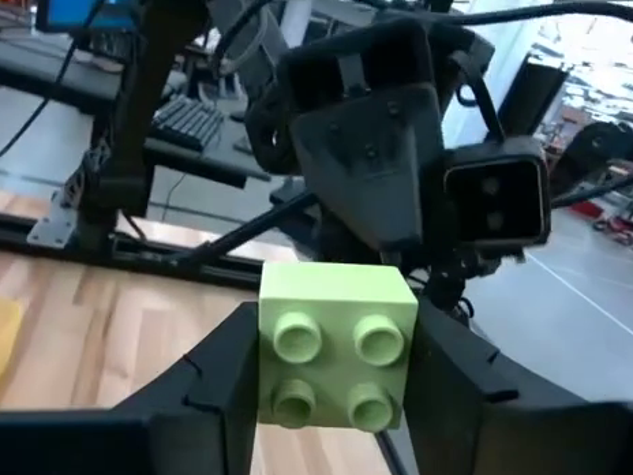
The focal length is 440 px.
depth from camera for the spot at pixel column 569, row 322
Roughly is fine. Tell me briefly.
It's 3285 millimetres away.
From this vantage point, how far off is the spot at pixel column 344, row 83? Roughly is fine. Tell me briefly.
That's 182 millimetres.
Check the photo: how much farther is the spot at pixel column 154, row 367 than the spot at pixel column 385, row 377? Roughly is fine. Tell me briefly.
391 millimetres, approximately.
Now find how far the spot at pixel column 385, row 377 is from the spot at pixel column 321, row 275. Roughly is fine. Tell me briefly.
roughly 26 millimetres
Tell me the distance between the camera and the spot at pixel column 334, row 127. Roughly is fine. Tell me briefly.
Approximately 175 millimetres.
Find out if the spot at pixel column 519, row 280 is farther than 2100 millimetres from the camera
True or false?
True.
